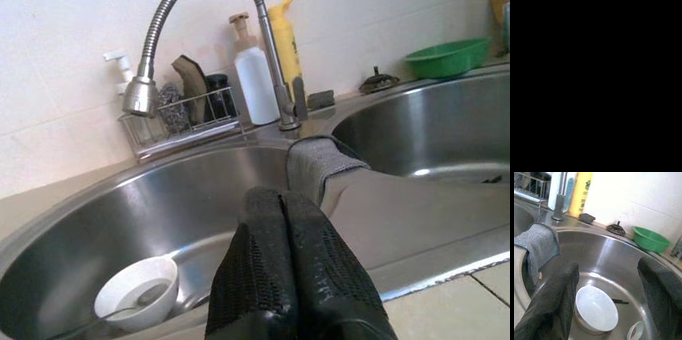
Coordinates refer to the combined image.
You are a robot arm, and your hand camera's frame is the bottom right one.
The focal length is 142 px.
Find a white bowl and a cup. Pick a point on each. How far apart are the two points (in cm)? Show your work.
White bowl: at (596, 309), depth ~ 39.9 cm
Cup: at (636, 332), depth ~ 37.9 cm
Difference in the image plane ~ 12.0 cm
Depth difference = 39.9 - 37.9 = 2.0 cm
Total distance = sqrt(difference in the image plane**2 + depth difference**2) = sqrt(12.0**2 + 2.0**2) = 12.2 cm
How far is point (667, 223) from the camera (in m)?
0.534
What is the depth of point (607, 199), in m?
0.516
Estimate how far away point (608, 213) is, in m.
0.539
